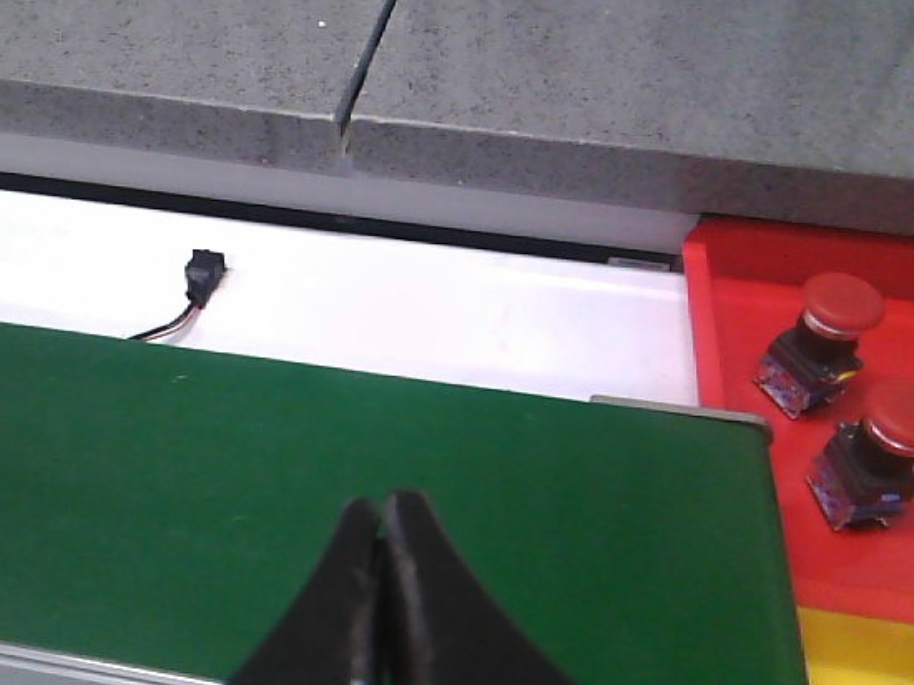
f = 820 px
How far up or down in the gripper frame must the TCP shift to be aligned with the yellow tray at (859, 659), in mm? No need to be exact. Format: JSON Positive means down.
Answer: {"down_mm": 182}
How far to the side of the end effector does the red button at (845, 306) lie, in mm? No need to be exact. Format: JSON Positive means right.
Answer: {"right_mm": 223}
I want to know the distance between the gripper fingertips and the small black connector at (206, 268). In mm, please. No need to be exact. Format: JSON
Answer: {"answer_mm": 420}
